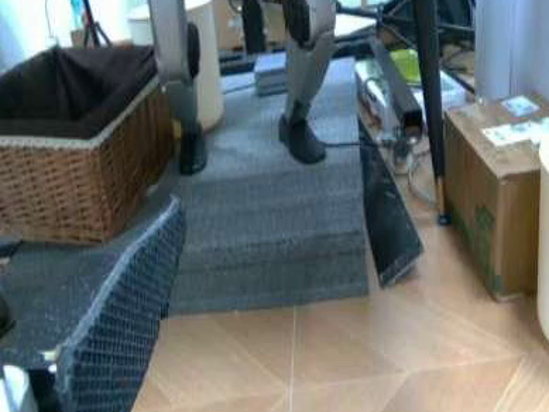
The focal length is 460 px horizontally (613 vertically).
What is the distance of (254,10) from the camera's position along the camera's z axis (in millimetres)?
1806

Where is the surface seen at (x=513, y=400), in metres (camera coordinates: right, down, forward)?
(0.367, 0.224, 0.657)

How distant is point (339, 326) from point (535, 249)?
37.5 cm

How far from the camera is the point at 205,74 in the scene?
1353 mm

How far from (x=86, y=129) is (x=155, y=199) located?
227mm

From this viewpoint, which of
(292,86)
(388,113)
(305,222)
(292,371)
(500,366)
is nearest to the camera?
(500,366)

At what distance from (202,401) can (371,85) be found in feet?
3.46

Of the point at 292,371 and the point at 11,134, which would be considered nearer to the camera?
the point at 292,371

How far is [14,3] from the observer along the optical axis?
259.3 centimetres

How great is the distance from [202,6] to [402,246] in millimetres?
772

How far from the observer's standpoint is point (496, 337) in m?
0.75

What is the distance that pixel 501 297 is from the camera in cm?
80.6

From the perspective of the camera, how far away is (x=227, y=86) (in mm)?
1683

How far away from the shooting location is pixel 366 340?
816 millimetres

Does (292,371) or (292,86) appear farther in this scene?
(292,86)

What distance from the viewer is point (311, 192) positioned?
1.02m

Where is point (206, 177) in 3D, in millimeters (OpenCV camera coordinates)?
(-164, -55, 1174)

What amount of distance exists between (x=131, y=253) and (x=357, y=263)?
2.683 feet

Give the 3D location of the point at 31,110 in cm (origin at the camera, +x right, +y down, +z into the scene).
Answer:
(-58.3, -17.4, 119.1)

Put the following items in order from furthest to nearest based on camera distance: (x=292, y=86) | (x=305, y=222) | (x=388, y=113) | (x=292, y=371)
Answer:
(x=388, y=113) → (x=292, y=86) → (x=305, y=222) → (x=292, y=371)

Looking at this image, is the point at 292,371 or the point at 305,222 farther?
the point at 305,222

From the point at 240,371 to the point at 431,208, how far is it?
0.55 meters

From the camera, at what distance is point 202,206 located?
41.90 inches
